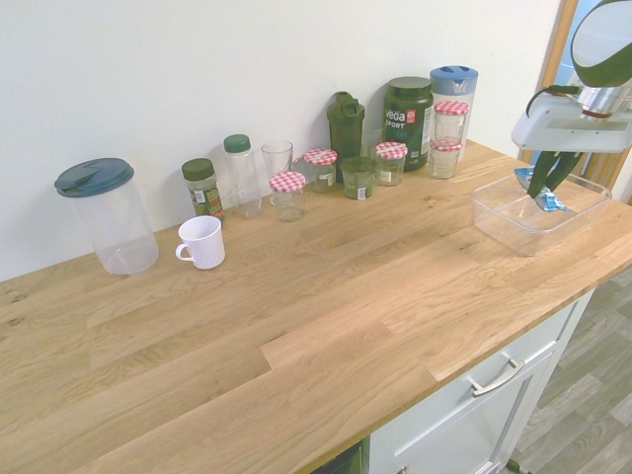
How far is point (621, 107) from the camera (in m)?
0.55
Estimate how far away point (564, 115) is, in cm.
57.4
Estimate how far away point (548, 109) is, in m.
0.56
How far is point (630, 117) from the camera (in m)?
0.58
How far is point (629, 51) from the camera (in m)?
0.41
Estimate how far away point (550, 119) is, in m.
0.58
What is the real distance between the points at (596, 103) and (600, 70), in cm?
13.7
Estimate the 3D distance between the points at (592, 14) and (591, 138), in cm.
22.5
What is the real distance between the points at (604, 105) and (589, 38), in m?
0.15
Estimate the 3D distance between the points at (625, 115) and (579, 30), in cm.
20.0
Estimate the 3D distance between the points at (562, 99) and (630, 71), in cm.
14.8
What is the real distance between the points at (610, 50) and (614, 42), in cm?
0.8
